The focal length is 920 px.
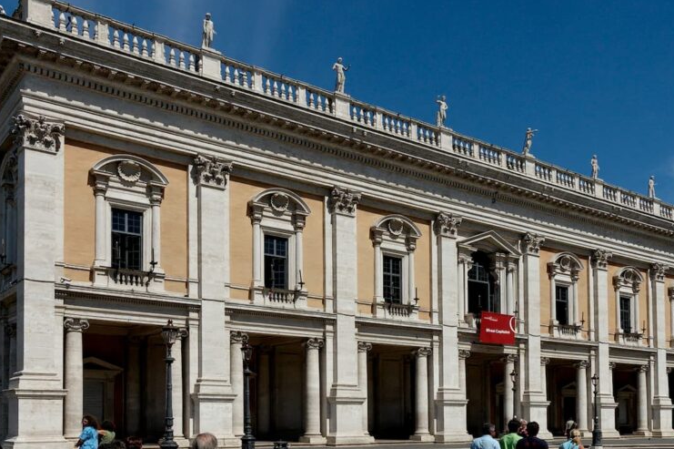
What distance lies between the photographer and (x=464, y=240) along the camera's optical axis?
37.9 metres

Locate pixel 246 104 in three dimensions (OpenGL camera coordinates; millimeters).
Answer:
(-3027, 3998, -30982)

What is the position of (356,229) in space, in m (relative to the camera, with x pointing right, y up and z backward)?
(0.71, -0.20, -34.10)

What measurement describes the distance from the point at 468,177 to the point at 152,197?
1433cm

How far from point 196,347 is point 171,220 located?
4.07 metres

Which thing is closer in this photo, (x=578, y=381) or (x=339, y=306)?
(x=339, y=306)

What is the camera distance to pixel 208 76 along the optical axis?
30178 millimetres

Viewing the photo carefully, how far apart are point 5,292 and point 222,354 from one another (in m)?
6.78

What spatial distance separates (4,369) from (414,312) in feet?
49.5

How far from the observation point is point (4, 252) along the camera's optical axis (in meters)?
28.7

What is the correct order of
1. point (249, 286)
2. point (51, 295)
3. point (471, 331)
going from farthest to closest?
point (471, 331) → point (249, 286) → point (51, 295)

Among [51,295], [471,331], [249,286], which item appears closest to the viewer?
[51,295]

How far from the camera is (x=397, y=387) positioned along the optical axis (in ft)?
126

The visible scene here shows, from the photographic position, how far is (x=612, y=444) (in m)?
37.2

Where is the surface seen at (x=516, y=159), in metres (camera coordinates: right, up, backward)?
(8.00, 2.88, -41.05)

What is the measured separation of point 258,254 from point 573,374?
2146 cm

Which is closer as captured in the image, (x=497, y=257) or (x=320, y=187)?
(x=320, y=187)

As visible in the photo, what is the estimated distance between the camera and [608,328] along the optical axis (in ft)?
145

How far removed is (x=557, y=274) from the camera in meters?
42.0

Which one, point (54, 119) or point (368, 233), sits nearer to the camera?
point (54, 119)

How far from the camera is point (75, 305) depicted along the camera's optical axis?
88.4 ft

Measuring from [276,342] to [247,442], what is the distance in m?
10.8

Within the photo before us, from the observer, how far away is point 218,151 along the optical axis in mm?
30589
